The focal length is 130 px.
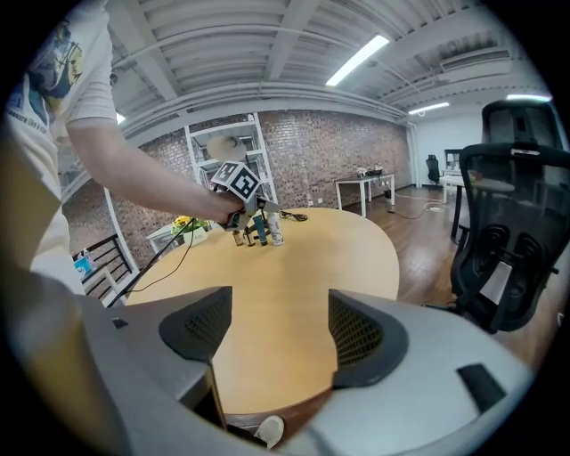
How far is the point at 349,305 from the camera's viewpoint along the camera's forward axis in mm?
64

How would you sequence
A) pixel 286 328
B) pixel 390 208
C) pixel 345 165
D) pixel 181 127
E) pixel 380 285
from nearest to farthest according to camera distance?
pixel 286 328
pixel 380 285
pixel 181 127
pixel 390 208
pixel 345 165

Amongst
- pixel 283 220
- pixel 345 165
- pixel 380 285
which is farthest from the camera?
pixel 345 165

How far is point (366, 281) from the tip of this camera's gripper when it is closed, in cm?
21.5

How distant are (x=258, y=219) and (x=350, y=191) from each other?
10.718ft

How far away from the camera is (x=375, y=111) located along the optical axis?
2744mm

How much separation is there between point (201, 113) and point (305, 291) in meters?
3.05

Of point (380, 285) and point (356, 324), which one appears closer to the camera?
point (356, 324)

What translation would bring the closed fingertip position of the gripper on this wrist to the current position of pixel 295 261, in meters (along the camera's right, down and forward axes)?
(0.042, 0.051, 0.245)

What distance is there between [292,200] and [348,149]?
76.43 inches

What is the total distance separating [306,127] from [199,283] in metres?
3.13

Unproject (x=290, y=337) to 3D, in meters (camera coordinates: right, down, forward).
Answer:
(0.012, 0.170, 0.161)

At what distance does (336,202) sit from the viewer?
9.862ft

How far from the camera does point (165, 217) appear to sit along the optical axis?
6.702ft

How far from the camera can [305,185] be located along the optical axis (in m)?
2.71

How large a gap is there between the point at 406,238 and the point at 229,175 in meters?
2.14

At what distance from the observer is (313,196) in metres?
2.81

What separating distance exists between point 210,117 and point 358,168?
337.4 centimetres

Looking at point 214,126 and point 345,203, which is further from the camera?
point 345,203

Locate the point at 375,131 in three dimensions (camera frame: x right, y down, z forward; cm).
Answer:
(266.8, -261.8, 293.9)

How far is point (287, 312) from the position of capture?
208mm

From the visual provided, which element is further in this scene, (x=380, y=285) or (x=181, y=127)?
(x=181, y=127)

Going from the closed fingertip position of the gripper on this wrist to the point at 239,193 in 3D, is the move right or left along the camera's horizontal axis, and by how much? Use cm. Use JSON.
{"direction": "left", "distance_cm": 8.6}

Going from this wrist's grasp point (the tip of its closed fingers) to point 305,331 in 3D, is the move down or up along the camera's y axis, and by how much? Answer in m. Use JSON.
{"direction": "down", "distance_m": 0.111}

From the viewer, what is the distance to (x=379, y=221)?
6.794ft

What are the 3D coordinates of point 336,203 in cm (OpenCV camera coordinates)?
(126.7, -44.9, 300.9)

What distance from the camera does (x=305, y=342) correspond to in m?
0.15
